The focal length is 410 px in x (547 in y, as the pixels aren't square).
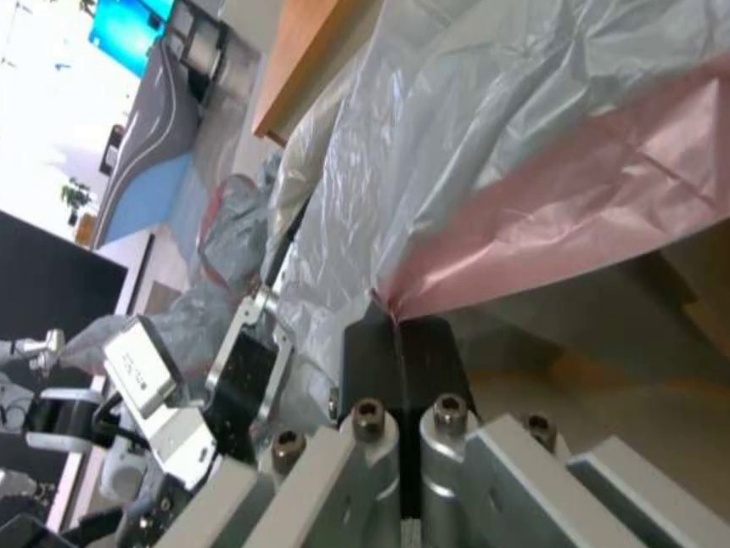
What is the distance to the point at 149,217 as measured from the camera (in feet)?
18.500

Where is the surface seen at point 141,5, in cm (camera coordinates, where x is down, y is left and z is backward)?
(-271.1, 301.3, -549.5)

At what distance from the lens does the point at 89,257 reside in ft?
18.072

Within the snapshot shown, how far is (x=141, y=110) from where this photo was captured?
5221 mm

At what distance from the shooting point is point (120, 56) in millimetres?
5467

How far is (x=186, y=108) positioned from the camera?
5519mm

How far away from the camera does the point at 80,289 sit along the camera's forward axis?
17.689 feet

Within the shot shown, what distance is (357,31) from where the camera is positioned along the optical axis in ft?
1.373

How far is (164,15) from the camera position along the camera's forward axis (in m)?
5.649

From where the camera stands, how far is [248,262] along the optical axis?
1052 millimetres
